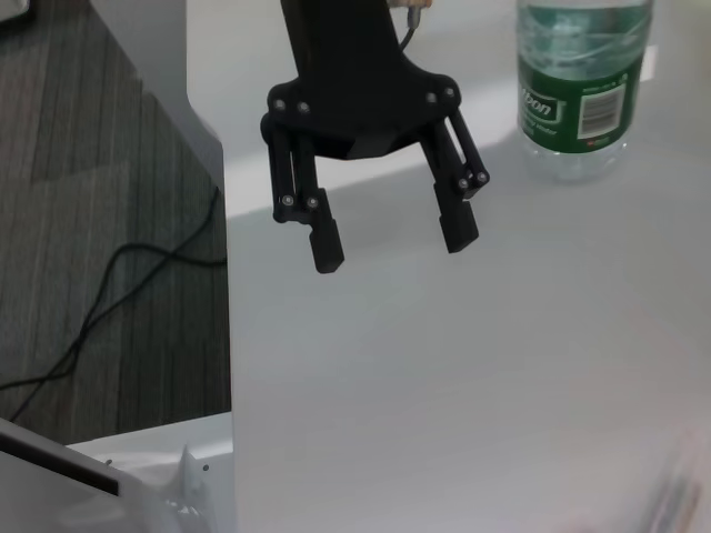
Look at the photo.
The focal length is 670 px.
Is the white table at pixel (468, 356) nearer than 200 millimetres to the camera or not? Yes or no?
no
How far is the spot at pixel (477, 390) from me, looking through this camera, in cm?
33.0 centimetres.
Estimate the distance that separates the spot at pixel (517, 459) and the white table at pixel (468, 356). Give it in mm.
About 55 millimetres.
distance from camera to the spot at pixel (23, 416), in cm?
Roughly 124.2 centimetres from the viewpoint.
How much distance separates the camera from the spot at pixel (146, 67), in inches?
39.3 inches, roughly.
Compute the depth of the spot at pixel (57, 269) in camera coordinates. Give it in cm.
That's 140.9 centimetres.
